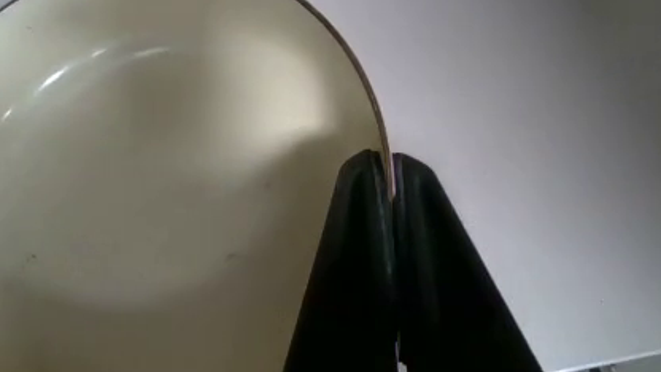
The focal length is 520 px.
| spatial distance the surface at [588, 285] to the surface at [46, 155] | 7 in |
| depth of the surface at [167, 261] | 7 in |
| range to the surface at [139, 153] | 7 in |
